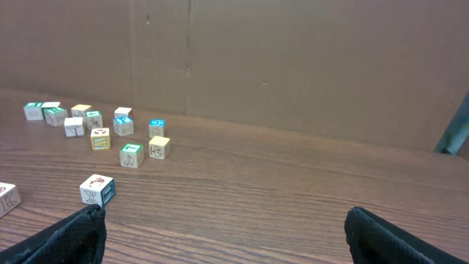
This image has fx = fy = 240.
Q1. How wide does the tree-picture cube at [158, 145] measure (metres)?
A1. 0.037

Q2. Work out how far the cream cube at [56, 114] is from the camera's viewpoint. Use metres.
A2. 0.496

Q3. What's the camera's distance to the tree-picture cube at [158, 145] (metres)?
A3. 0.432

